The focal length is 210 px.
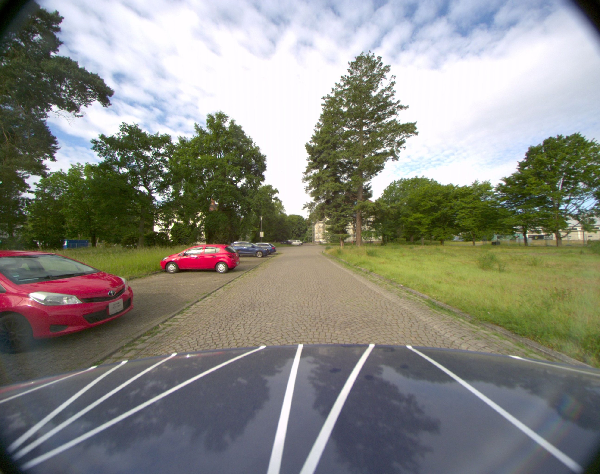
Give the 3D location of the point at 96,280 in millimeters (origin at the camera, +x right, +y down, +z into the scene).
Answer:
(-4371, 873, 4503)

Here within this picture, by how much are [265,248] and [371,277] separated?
44.4 feet

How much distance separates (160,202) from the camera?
2905 centimetres

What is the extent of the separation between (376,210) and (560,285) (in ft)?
64.5

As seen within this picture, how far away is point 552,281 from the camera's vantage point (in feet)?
25.3

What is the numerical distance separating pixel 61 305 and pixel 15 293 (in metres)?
0.66

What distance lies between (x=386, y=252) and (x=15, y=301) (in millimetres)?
20174

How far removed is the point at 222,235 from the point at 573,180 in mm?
60063

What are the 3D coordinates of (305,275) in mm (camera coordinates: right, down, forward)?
(189, 1713, 9962)

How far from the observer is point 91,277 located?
177 inches

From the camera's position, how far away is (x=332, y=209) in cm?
3261

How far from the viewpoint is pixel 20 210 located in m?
35.2

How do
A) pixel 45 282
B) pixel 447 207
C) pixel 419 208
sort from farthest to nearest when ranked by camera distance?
pixel 419 208
pixel 447 207
pixel 45 282

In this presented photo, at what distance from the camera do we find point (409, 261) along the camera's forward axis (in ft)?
47.9

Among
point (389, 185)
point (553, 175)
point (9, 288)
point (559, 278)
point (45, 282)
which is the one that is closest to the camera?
point (9, 288)

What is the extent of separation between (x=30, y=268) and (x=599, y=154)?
36.3 m

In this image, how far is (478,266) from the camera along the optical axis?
1026 centimetres

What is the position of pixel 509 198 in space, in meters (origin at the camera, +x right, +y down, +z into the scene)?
(24.10, -4.66, 24.37)

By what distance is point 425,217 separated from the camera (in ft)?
121

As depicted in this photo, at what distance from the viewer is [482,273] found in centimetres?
958

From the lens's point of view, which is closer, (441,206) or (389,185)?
(441,206)

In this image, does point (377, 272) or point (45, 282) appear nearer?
point (45, 282)
